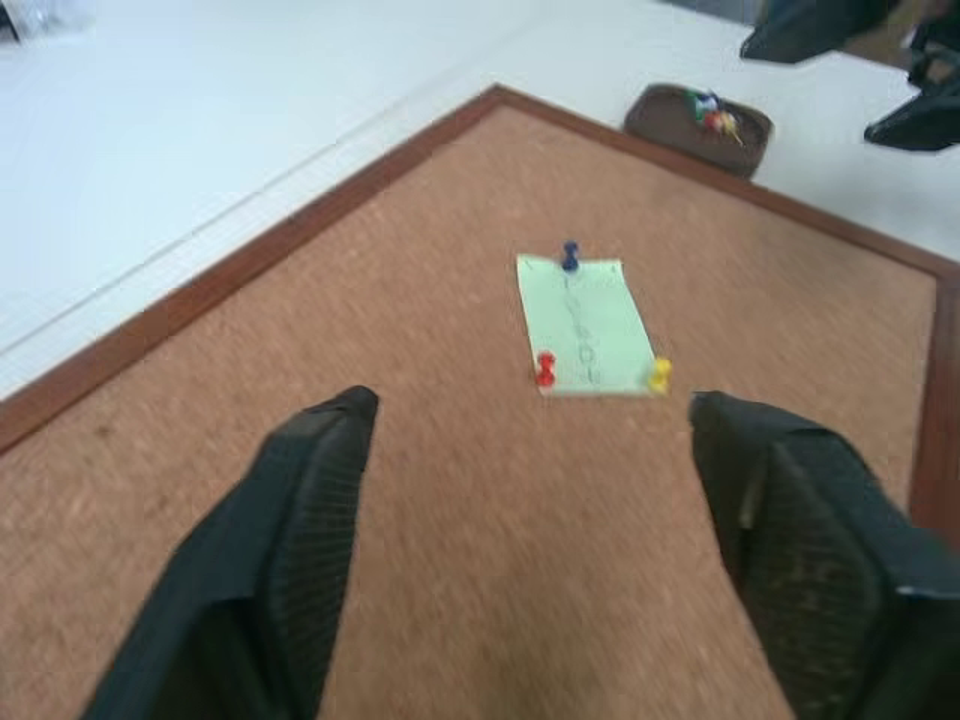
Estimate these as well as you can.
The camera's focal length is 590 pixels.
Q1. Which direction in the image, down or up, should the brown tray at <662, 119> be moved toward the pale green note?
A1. Down.

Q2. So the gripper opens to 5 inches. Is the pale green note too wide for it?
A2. No.

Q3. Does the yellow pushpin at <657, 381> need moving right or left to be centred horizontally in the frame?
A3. Left.

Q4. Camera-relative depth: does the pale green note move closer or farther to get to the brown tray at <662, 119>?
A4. Farther.

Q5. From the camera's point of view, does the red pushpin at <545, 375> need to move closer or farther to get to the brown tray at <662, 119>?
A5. Farther.

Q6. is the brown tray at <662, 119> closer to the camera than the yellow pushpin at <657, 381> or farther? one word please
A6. Farther.

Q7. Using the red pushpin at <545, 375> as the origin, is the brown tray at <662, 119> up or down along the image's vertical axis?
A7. Up.

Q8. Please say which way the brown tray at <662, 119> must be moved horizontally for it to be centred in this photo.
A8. Left.

